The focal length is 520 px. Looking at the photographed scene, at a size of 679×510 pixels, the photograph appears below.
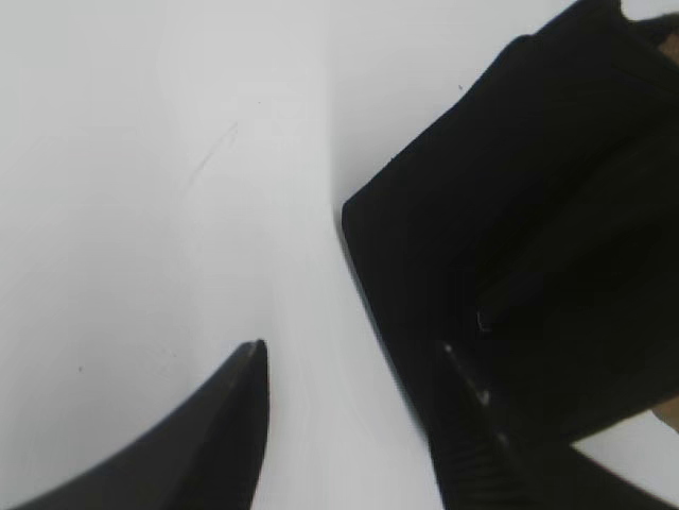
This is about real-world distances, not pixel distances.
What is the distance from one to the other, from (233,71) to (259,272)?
126 millimetres

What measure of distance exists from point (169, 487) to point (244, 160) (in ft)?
0.771

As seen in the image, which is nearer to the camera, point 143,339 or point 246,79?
point 143,339

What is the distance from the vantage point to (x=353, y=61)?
34.4cm

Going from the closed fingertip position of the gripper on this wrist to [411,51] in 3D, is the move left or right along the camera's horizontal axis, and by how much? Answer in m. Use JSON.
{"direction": "right", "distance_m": 0.045}

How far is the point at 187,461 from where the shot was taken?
0.233 feet

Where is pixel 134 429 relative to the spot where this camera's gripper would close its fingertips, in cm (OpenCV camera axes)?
(-8.9, 4.7, 9.9)

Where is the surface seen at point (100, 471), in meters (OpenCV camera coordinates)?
(-0.032, 0.030, 0.069)

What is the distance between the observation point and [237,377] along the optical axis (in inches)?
3.79

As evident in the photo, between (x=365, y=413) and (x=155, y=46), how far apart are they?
23.3cm

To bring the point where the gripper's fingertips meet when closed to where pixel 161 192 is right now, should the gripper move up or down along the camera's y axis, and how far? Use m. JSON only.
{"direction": "up", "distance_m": 0.056}

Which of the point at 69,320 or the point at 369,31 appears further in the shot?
the point at 369,31

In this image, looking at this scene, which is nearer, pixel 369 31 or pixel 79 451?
pixel 79 451

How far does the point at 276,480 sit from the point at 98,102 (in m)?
0.209

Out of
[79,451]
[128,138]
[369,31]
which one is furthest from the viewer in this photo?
[369,31]

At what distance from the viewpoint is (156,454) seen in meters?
0.073

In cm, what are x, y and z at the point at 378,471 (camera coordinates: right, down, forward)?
(1.6, 10.5, 24.0)

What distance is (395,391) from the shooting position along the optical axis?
25.8cm

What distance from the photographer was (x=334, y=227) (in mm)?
286

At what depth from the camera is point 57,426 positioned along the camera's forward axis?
0.212m

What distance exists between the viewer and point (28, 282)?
0.232 m

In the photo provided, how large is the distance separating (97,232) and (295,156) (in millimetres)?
111

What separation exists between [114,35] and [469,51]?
236mm

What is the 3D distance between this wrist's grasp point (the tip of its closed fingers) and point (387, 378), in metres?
0.145

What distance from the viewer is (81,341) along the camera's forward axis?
8.95 inches

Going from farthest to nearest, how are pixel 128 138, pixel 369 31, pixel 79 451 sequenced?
pixel 369 31
pixel 128 138
pixel 79 451

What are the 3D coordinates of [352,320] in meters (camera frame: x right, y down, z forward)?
(0.005, 0.041, 0.266)
